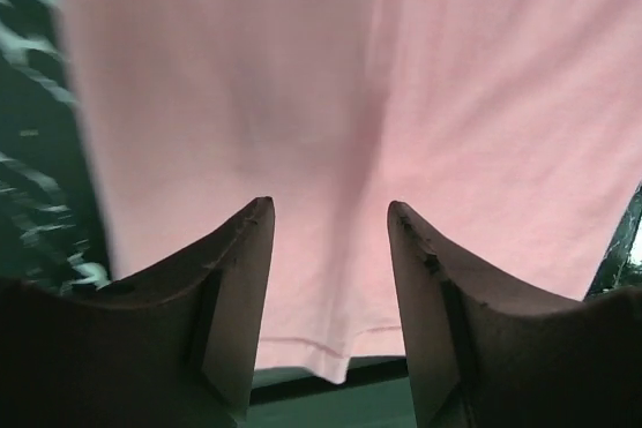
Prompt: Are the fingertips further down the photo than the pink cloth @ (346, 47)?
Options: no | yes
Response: yes

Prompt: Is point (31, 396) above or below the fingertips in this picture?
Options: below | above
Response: below

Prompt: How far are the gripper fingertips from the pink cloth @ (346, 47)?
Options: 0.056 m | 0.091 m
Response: 0.056 m

